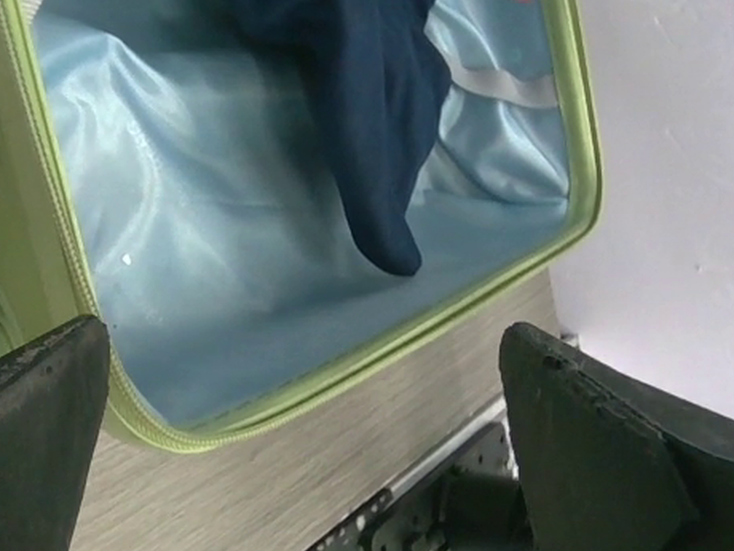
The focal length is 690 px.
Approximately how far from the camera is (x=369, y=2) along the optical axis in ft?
0.911

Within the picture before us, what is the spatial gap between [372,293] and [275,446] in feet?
0.350

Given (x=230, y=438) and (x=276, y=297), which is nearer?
(x=230, y=438)

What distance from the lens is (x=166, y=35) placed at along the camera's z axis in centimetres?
32.9

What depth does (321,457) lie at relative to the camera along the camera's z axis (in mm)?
427

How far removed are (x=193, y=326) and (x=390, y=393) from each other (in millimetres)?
192

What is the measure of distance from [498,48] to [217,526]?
0.368 metres

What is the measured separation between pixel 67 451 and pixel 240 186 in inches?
10.37

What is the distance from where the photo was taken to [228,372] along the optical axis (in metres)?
0.263

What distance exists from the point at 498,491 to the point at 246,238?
26.2 centimetres

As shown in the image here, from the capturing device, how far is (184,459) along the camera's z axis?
0.346 metres

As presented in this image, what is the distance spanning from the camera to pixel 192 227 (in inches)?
13.70

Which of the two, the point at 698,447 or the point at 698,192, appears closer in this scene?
the point at 698,447

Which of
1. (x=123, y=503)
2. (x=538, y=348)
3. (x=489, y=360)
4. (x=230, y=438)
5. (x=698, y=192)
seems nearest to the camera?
(x=538, y=348)

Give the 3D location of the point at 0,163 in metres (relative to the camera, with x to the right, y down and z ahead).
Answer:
(-0.103, -0.031, 0.185)

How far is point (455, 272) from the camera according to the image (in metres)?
0.387

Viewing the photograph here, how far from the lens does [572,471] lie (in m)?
0.111

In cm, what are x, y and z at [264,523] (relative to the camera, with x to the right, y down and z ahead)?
(-5.8, 13.8, 38.4)

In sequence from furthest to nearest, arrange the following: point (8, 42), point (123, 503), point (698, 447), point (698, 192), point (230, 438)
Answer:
point (698, 192) > point (123, 503) > point (230, 438) > point (8, 42) > point (698, 447)

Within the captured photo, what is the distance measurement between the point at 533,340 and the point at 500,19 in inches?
16.41

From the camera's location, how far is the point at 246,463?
0.377 meters

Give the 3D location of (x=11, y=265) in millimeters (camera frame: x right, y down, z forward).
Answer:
(-105, -3, 196)

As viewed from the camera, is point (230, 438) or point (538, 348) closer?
point (538, 348)
